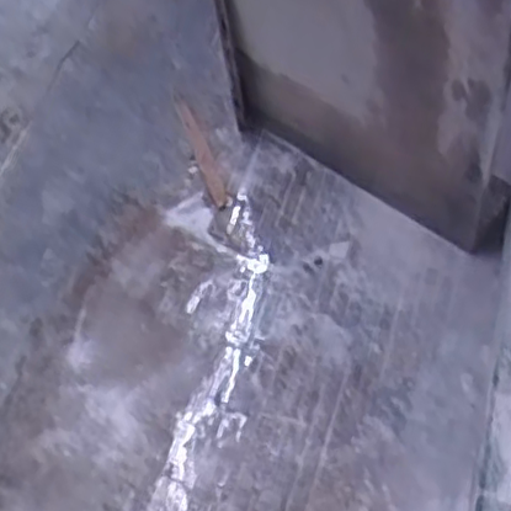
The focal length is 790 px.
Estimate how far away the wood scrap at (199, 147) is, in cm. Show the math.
Edges: (181, 99), (224, 208)
Actual span: about 24.1 cm
Span in the image = sqrt((224 - 181)^2 + (208 - 99)^2) = 117 px
Distance from the camera = focal length * actual span / span in the image = 790 * 24.1 / 117 = 162.7 cm
